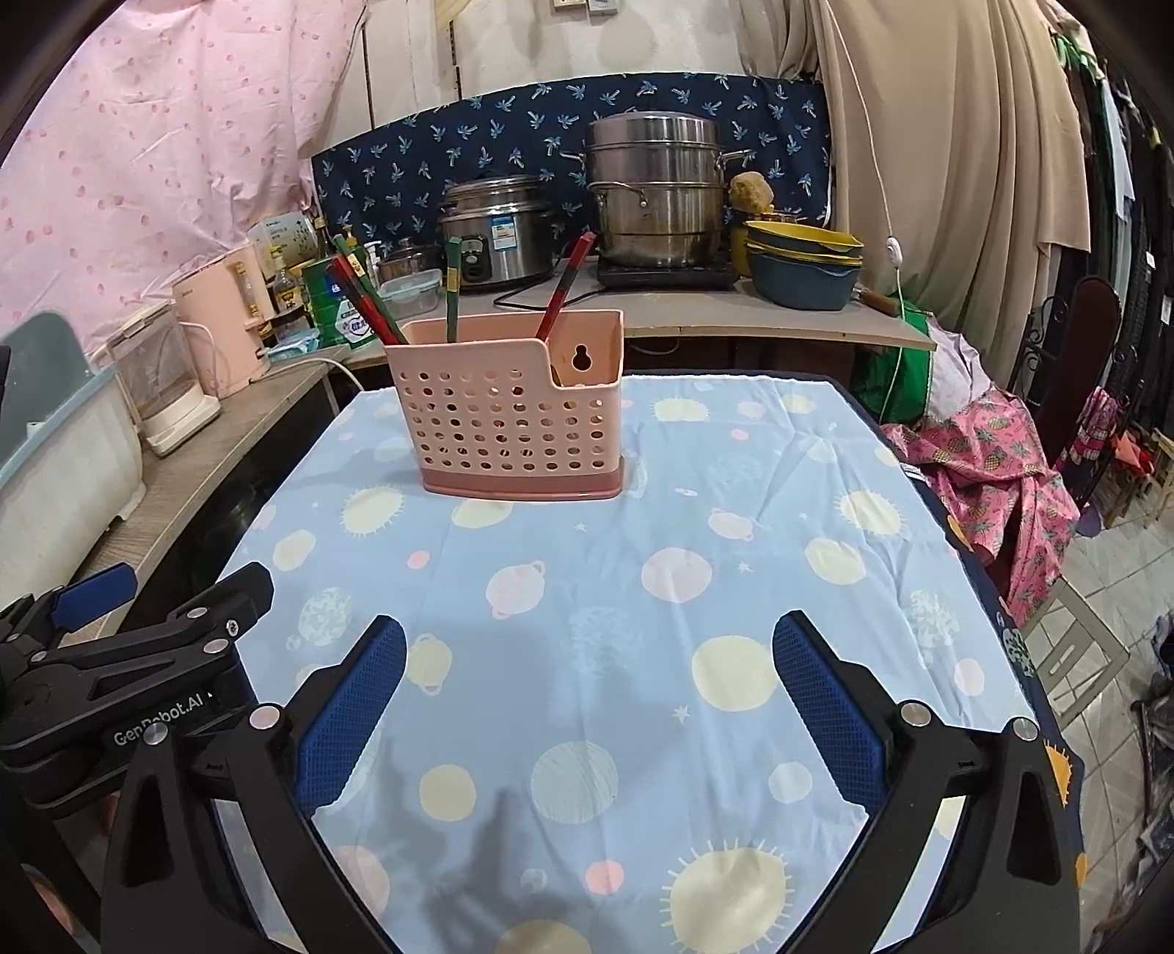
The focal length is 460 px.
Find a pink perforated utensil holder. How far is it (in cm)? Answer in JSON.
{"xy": [495, 428], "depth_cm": 35.3}
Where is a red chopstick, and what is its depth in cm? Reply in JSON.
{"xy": [585, 243], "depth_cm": 25.5}
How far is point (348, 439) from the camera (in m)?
0.49
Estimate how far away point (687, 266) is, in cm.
80.5
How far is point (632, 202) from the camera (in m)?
0.72
